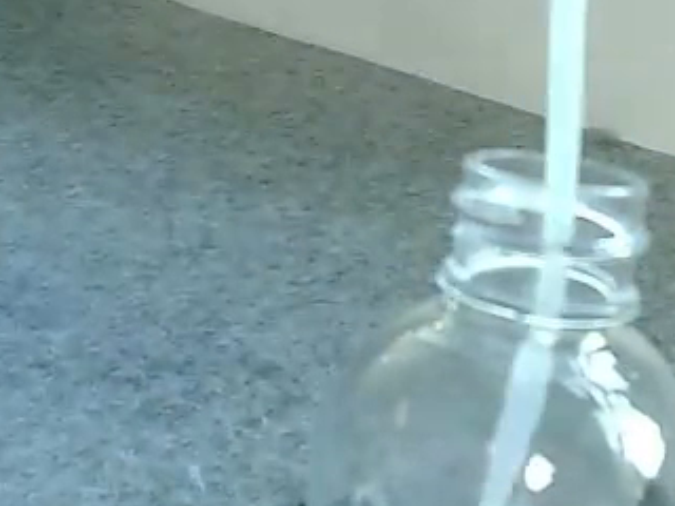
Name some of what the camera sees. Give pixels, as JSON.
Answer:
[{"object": "clear bottle", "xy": [498, 458]}]

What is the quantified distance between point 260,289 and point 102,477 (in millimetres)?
109

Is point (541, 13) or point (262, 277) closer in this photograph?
point (262, 277)

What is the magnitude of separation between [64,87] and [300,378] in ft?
0.986

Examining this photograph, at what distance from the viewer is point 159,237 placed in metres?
0.420

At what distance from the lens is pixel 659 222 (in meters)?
0.422

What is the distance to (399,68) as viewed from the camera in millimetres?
586

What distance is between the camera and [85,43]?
62.8 cm

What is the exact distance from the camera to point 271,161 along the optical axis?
482 mm

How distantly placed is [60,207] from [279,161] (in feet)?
0.339

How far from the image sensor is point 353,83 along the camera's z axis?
566 millimetres

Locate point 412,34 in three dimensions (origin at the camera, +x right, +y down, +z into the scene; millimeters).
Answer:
(44, -128, 569)

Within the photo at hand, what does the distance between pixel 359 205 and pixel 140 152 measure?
121mm

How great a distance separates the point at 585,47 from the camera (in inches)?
19.38

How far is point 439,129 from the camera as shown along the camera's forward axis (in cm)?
51.1

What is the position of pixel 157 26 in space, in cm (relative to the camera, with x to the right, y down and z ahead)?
(-11.4, -14.6, 65.5)

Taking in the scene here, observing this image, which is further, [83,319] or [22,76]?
[22,76]

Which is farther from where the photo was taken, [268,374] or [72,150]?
[72,150]
